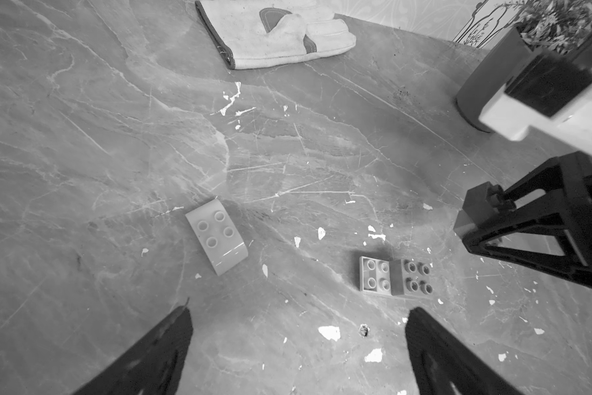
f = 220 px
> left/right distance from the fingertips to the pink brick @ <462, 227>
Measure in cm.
Right by 15.4 cm.
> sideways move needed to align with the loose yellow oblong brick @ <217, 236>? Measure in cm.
Left by 7.0 cm.
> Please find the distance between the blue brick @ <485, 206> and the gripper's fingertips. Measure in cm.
19.1 cm.
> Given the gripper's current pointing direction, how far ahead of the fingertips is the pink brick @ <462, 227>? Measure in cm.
10.8 cm.
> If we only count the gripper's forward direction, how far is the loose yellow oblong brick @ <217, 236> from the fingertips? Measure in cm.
9.8 cm.
